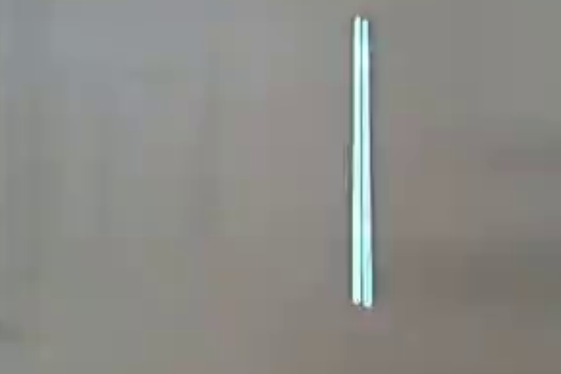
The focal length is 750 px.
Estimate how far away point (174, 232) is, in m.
0.61
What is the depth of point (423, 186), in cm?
59.8
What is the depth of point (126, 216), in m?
0.61
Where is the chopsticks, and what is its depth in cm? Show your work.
Position in the image: (359, 159)
Edge pixels: (358, 16), (363, 307)
Size in pixels = √((363 - 358)² + (307 - 16)²) = 291 px
Physical size ≈ 23.2 cm
Distance from the camera = focal length · physical size / size in pixels = 750 · 23.2 / 291 = 59.8 cm
